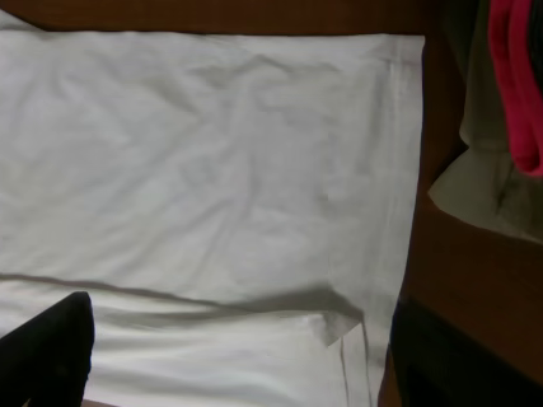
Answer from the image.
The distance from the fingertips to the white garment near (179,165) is 26.4 cm.
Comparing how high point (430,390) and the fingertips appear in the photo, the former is lower.
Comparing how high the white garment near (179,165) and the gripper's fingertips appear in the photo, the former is higher.
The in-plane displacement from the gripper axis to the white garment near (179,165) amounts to 5.5 cm left and 6.6 cm down.
